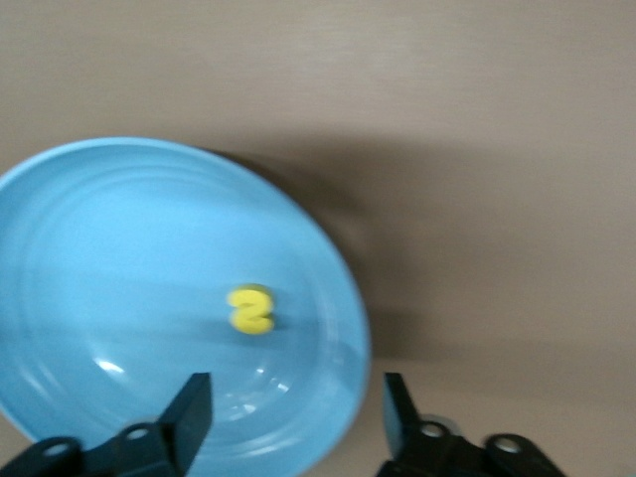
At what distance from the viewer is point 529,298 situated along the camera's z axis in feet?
0.630

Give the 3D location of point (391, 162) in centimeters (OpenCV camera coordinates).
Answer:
(3.1, -3.6, 17.3)

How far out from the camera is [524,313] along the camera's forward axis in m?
0.195

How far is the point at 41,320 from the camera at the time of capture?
19.4 cm

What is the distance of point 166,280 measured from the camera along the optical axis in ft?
0.614

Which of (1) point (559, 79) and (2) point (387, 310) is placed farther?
(2) point (387, 310)

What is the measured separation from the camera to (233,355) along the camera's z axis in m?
0.200

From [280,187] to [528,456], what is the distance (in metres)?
0.135

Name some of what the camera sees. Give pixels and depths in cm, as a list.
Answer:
- blue plate (109, 248): 18.3 cm

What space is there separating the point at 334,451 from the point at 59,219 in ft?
0.638

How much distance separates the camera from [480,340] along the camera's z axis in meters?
0.200

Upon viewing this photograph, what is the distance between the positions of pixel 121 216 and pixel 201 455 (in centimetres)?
14.1

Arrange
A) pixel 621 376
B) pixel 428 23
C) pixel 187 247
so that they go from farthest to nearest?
pixel 621 376
pixel 187 247
pixel 428 23

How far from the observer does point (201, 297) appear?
0.190 metres

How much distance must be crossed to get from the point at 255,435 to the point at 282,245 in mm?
114

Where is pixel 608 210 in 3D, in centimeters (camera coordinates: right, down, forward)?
(13.3, -1.5, 17.6)

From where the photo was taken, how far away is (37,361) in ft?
0.655

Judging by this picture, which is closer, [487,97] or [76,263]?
[487,97]
